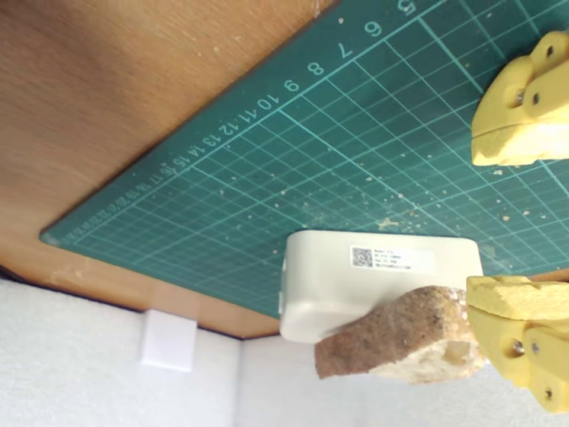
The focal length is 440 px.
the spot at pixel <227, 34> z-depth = 7.5 inches
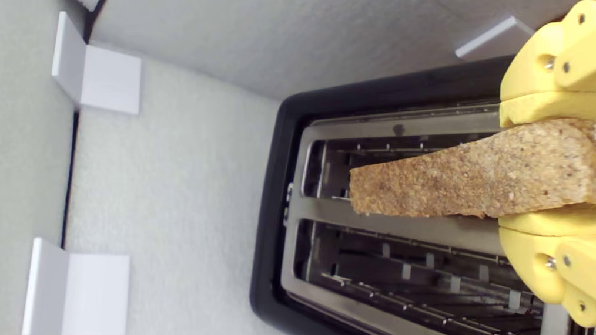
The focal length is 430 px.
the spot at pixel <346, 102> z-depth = 15.3 inches
